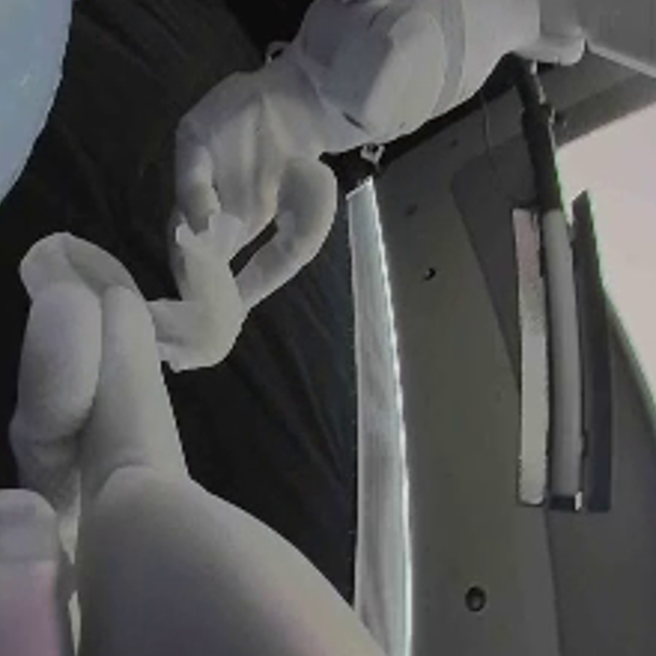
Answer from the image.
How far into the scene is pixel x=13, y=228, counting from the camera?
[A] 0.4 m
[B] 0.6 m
B
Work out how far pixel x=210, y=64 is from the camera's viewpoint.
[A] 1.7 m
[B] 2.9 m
A
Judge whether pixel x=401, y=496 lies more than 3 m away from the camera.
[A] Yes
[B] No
B
